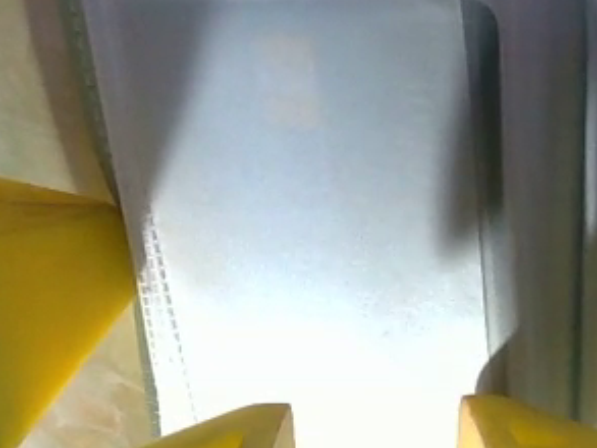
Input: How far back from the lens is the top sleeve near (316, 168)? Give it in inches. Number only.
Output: 4.3
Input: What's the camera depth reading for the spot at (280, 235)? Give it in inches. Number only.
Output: 4.7
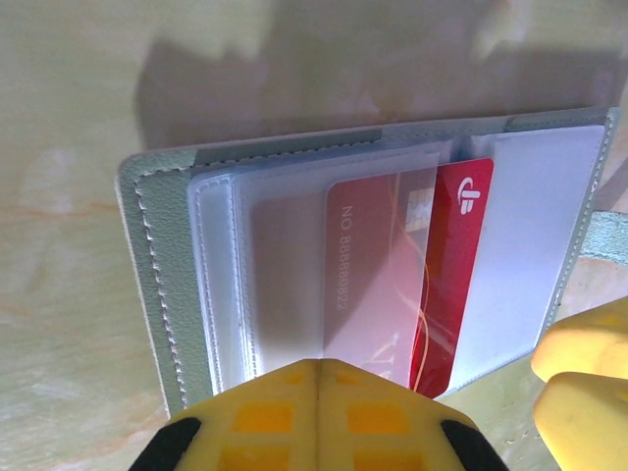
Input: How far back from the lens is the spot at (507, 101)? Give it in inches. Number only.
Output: 4.4
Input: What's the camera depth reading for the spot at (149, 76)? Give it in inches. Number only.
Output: 2.6
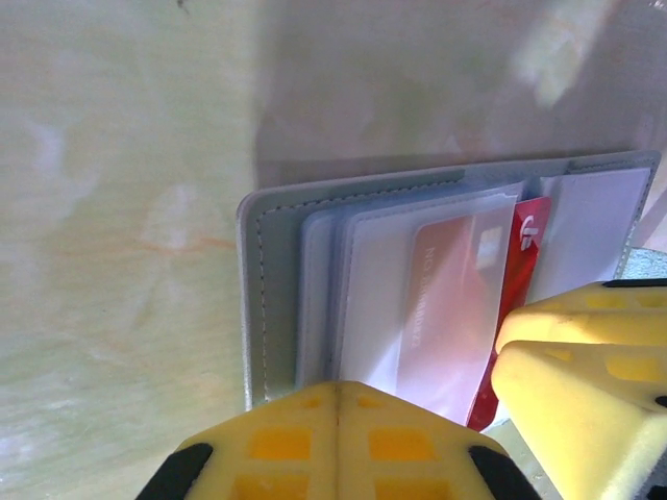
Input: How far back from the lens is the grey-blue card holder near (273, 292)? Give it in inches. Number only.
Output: 3.3
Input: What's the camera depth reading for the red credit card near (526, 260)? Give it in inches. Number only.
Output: 4.8
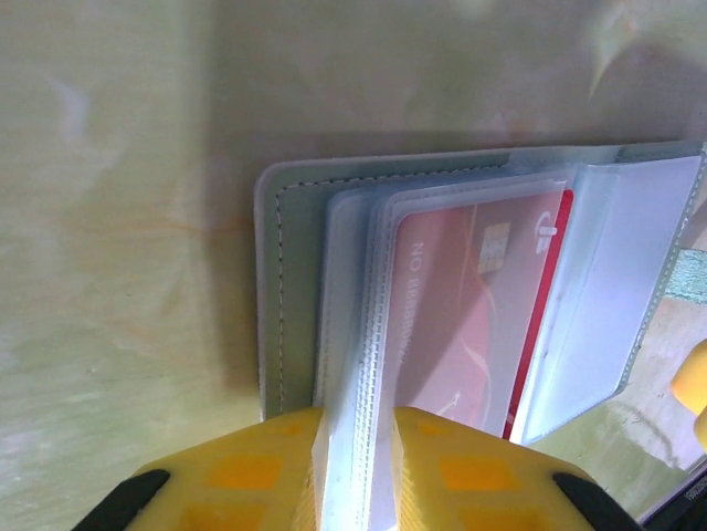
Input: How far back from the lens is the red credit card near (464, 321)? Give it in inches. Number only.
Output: 3.8
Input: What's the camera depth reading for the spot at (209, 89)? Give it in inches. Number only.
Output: 2.5
